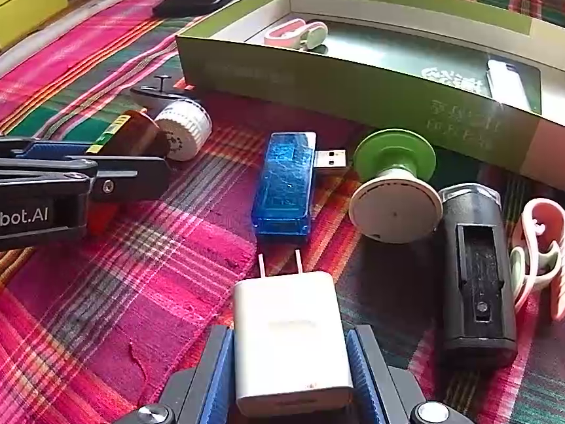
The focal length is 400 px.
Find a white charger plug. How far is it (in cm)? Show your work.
Location: (291, 340)
Edges: (234, 341), (342, 327)
Span in pixels = sqrt((342 - 234)^2 + (341 - 327)^2) = 109 px
Physical span ≈ 3.2 cm
Depth = focal length * physical span / span in pixels = 400 * 3.2 / 109 = 11.7 cm
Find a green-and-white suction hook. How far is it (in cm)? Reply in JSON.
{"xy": [395, 189], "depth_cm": 13.3}
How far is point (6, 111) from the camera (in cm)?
27.7
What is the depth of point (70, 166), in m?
0.120
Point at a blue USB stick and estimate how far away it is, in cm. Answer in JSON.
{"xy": [284, 189], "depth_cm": 15.8}
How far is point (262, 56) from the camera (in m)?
0.199
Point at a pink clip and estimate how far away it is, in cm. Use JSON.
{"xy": [546, 248], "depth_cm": 13.4}
